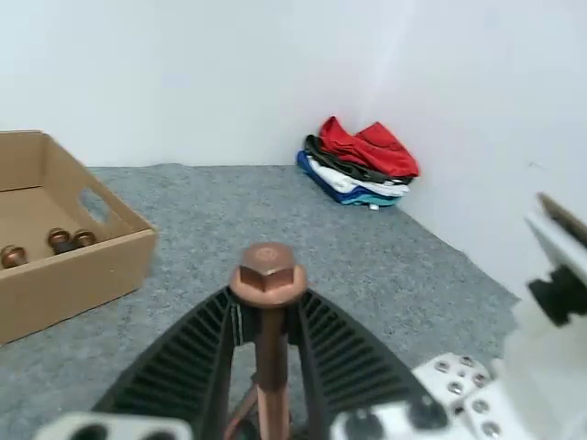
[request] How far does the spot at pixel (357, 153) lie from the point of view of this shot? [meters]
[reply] around 0.713 m
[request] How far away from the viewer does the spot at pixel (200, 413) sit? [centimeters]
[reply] around 8.1 cm
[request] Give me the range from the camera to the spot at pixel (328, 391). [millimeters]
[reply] around 84 mm
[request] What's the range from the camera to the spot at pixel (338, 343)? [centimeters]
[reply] around 9.7 cm
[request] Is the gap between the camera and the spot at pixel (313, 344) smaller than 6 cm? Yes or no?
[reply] no
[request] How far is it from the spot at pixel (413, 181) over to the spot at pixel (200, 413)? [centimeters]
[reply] around 68.9 cm
